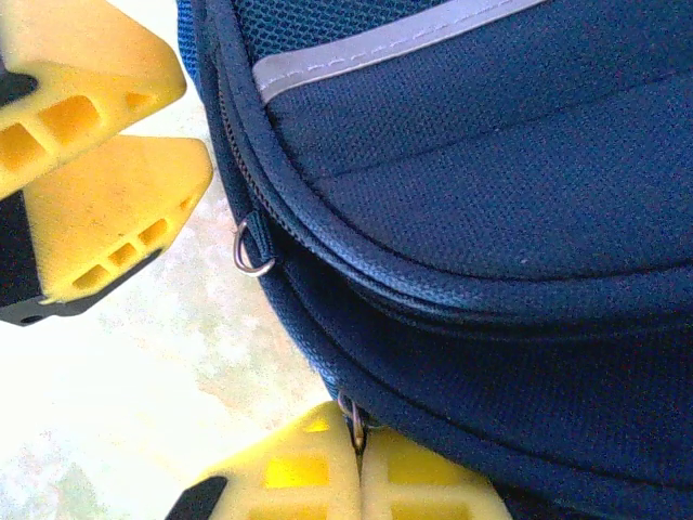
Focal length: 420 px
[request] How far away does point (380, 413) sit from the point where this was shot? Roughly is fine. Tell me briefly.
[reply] About 8 cm from the camera.
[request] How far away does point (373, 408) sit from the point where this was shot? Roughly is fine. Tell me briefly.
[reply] About 8 cm from the camera.
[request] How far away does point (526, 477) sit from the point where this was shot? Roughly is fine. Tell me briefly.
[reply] About 6 cm from the camera.
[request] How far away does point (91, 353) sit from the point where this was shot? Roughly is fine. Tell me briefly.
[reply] About 25 cm from the camera.
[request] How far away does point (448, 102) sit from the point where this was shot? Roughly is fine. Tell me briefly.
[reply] About 9 cm from the camera.
